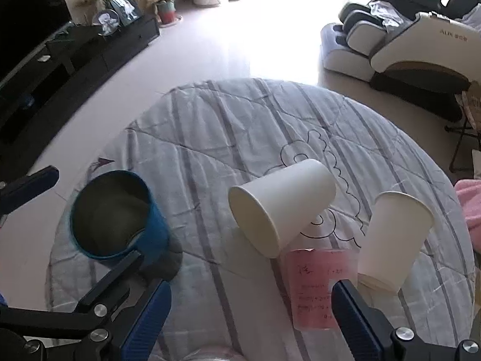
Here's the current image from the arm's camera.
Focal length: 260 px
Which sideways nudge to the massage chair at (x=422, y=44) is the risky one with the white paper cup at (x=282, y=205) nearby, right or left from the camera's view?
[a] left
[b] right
a

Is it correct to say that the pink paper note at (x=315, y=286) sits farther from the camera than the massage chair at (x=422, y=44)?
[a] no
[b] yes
a

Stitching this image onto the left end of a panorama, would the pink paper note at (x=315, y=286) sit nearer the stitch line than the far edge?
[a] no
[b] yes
b

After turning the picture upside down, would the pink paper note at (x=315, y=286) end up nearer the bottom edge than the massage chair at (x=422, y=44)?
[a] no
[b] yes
a

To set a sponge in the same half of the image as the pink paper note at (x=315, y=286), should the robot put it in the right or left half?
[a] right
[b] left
a

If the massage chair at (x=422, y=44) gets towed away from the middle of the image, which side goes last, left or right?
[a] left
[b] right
a

